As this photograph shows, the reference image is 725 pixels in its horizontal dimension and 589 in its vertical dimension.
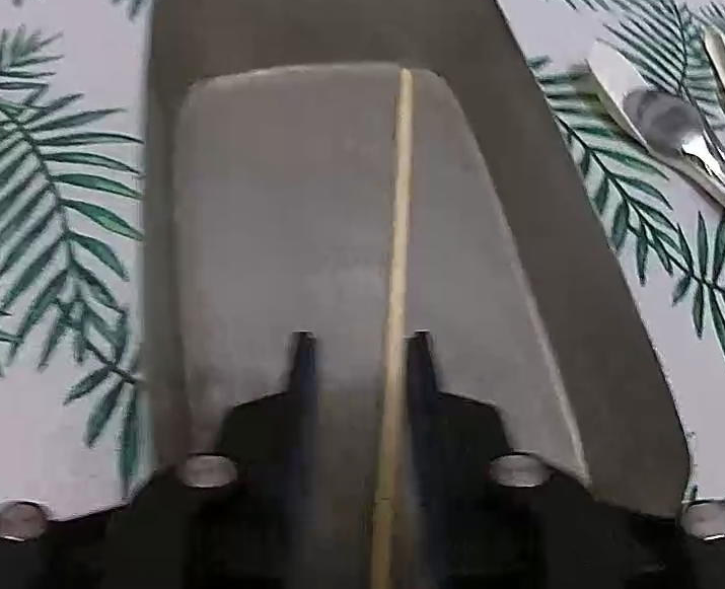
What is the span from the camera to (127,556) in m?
0.067

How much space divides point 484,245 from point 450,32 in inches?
3.40

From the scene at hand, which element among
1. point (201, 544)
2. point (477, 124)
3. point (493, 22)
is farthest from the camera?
point (477, 124)

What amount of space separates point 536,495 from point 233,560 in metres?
0.040

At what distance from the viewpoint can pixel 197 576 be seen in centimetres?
6.8

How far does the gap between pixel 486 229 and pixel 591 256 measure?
0.179 ft

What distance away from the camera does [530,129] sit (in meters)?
0.193

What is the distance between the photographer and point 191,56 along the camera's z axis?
0.220 meters

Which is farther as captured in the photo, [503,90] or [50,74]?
[50,74]

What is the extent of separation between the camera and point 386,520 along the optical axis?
17.2 centimetres

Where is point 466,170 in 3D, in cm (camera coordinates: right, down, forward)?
(4.0, -4.6, 23.0)

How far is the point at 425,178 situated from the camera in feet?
0.742

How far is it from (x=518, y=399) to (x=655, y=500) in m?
0.058

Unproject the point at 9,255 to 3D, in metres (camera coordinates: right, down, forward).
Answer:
(-0.126, -0.010, 0.197)

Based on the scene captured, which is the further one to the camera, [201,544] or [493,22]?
[493,22]

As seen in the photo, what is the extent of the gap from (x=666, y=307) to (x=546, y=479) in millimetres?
161

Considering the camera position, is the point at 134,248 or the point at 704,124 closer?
the point at 134,248

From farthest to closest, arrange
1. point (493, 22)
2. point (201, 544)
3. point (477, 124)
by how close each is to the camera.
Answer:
point (477, 124) > point (493, 22) > point (201, 544)

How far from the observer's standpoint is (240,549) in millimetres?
76

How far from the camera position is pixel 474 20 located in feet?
0.704

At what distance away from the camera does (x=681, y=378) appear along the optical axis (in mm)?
203

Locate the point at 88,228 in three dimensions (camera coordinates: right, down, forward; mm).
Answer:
(-98, -21, 207)

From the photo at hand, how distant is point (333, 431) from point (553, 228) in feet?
0.303
